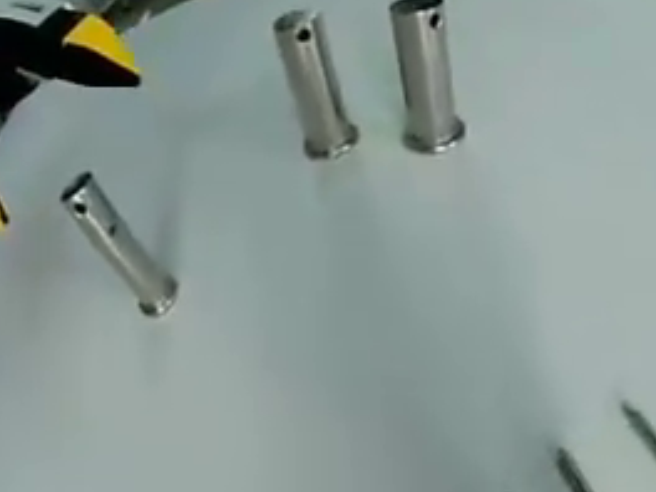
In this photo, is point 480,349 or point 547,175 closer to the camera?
point 480,349

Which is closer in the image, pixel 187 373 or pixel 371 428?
pixel 371 428

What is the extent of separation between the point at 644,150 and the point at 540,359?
11.2 centimetres

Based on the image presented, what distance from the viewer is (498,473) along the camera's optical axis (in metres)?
0.125

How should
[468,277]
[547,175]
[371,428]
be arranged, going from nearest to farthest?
[371,428] < [468,277] < [547,175]

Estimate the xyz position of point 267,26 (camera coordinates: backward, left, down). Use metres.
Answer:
(-0.376, 0.057, -0.164)

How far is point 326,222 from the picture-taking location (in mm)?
208

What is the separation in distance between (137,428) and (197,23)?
0.372 meters

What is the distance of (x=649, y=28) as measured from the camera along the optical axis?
0.261m

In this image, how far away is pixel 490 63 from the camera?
0.259 meters

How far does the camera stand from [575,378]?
135 millimetres

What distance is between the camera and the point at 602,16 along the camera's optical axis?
280 millimetres

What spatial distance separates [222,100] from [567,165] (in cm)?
20.5

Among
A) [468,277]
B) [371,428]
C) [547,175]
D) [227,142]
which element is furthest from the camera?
[227,142]

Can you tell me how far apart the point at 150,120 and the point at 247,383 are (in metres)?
0.222

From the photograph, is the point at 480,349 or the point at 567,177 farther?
the point at 567,177

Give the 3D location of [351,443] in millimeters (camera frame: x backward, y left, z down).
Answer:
(-144, -5, 56)

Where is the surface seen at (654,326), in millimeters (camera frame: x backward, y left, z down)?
(-137, -98, 22)

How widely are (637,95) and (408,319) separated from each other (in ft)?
0.527

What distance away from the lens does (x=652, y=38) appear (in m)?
0.253

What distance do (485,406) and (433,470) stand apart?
2.4 cm

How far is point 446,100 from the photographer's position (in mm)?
201

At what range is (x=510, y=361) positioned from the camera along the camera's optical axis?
0.145 m
